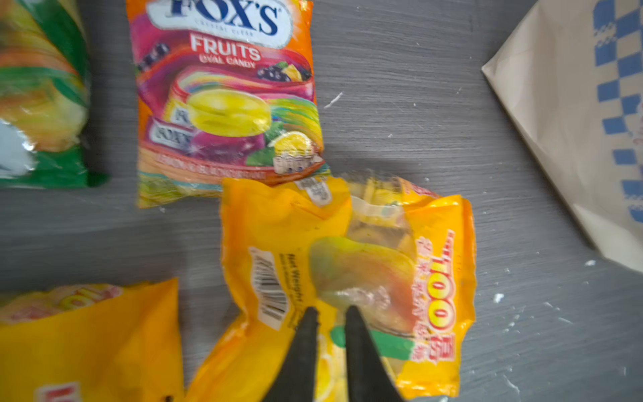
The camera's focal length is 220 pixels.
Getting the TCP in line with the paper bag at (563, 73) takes 20.2 centimeters right and 8.8 centimeters up.
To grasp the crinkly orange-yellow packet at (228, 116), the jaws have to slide left.
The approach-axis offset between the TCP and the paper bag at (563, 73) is 15.2 centimeters.
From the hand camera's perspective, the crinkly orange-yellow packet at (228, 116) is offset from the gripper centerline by 6.4 centimeters up.
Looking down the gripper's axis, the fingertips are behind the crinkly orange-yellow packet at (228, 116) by 9.5 centimeters.
